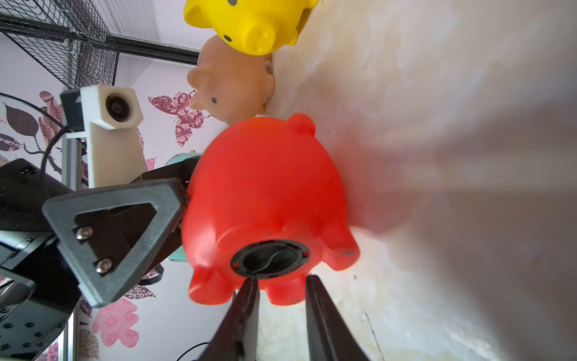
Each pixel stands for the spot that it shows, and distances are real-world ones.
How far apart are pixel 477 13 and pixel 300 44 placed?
170 mm

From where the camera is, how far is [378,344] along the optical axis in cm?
11.8

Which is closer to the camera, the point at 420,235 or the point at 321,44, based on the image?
the point at 420,235

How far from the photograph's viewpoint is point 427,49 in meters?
0.09

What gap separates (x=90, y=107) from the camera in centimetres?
15.4

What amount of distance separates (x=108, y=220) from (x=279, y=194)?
115 mm

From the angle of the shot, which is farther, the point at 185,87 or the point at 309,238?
the point at 185,87

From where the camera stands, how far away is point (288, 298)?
125 mm

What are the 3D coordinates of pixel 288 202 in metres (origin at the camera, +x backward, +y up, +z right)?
(-0.098, -0.013, 0.003)

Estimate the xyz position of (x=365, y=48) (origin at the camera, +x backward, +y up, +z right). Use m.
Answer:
(-0.127, 0.073, 0.053)

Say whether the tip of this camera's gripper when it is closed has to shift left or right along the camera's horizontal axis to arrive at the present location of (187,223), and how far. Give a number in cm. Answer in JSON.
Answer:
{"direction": "left", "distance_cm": 5.1}

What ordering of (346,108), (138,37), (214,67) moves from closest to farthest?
(346,108) → (214,67) → (138,37)

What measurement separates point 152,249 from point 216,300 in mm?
47

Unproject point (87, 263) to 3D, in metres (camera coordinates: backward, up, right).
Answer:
(-0.117, -0.048, -0.112)

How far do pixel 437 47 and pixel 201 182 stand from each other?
0.13m

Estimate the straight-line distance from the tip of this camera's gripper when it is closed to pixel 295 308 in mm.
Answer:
159

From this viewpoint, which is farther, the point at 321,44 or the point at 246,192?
the point at 321,44

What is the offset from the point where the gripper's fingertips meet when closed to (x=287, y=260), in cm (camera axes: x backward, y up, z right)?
(-1.3, 0.7, 0.3)

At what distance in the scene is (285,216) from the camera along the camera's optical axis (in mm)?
95

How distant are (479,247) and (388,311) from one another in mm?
60

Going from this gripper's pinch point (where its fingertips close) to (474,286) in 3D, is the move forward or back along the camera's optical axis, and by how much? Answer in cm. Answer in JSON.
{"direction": "back", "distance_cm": 1.9}

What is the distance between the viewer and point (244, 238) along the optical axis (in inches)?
3.66

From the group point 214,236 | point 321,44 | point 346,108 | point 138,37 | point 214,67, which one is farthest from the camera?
point 138,37

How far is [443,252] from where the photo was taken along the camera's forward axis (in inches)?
3.39

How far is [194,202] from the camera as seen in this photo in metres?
0.11

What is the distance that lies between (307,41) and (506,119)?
0.576ft

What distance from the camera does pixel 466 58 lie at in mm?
78
